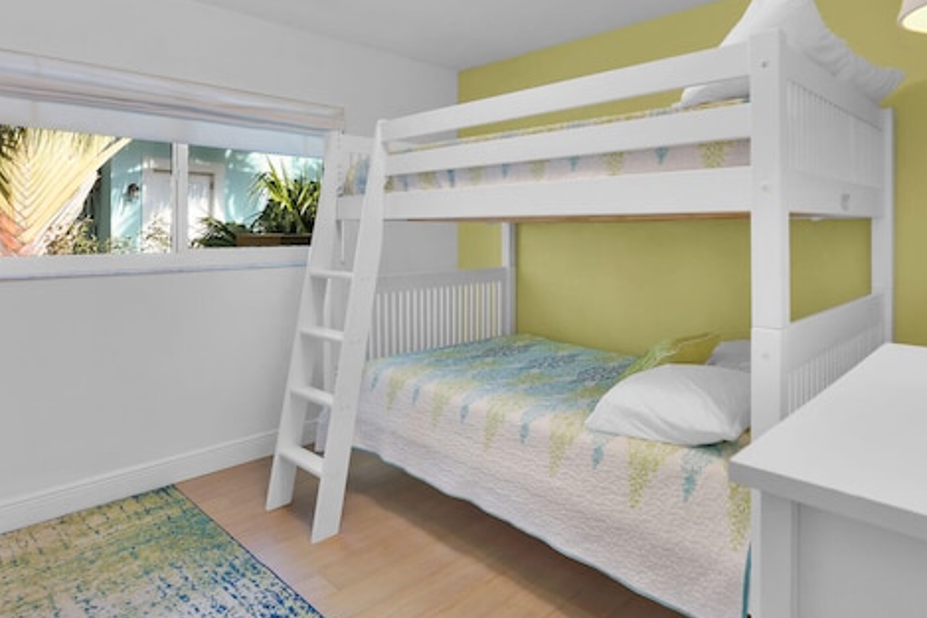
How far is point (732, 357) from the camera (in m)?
2.329
